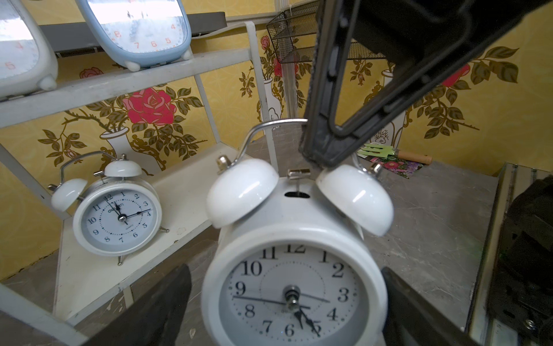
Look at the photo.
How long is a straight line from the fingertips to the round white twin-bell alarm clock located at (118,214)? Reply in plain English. Around 20.5 centimetres to the round white twin-bell alarm clock located at (118,214).
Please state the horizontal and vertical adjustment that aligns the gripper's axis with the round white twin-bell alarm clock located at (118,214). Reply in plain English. In the tool frame, pointing the fingers straight at the round white twin-bell alarm clock located at (118,214) calls for a shift of 17.1 centimetres left and 4.7 centimetres down.
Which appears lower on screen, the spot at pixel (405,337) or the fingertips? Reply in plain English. The spot at pixel (405,337) is lower in the picture.
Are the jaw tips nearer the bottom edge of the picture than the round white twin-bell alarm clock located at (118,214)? Yes.
